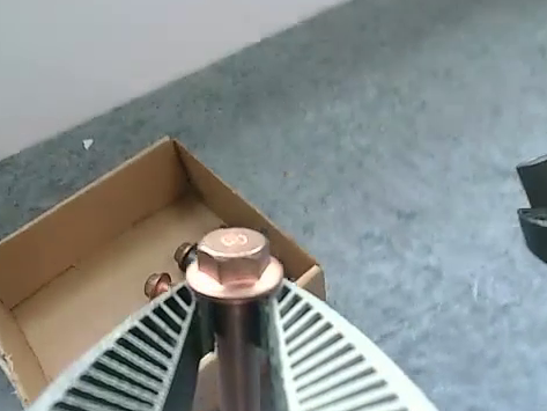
[request] What's the camera's distance to the bolt located at column 234, row 266? Spell it out.
[reply] Eleven centimetres.
[request] What's the distance to the spot at column 375, row 402 from the camera position? Spell it out.
[reply] Nine centimetres.
[request] Judging from the image, how far is the bolt located at column 234, row 266 from the spot at column 133, row 373? Spell it out.
[reply] Three centimetres.
[request] The spot at column 375, row 402 is how far from the open cardboard box located at column 81, row 226? Spell it out.
[reply] Twenty-nine centimetres.
[request] distance camera the open cardboard box located at column 81, row 226
Spell it out.
[reply] Thirty-three centimetres.
[request] what is distance of the spot at column 276, row 242 to the camera
Spell it out.
[reply] Thirty centimetres.
[request] Please determine whether the spot at column 192, row 16 is closer to the camera than the spot at column 467, row 383. Write 1 for yes and 0 for no.
[reply] 0
